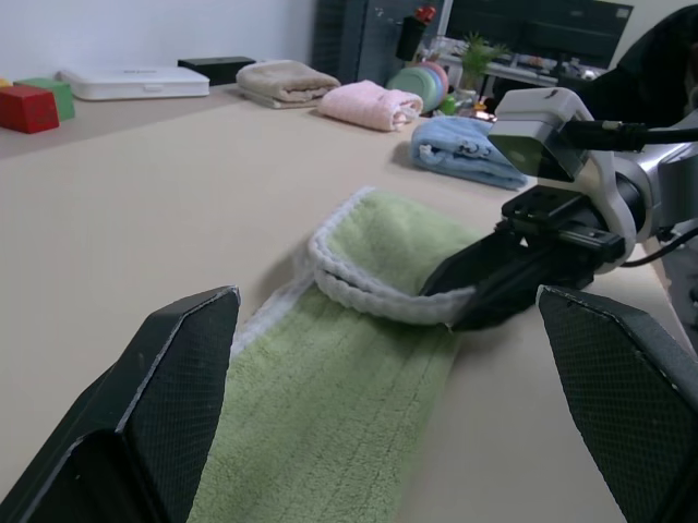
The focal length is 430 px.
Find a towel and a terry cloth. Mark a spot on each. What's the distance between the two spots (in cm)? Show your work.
Towel: pixel (364, 104), depth ~ 68.6 cm
Terry cloth: pixel (285, 81), depth ~ 71.6 cm
Difference in the image plane ~ 14.1 cm
Depth difference = 71.6 - 68.6 = 3.0 cm
Total distance = sqrt(difference in the image plane**2 + depth difference**2) = sqrt(14.1**2 + 3.0**2) = 14.4 cm
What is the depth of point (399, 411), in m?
0.205
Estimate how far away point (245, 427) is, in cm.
18.2
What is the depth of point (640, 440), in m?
0.066
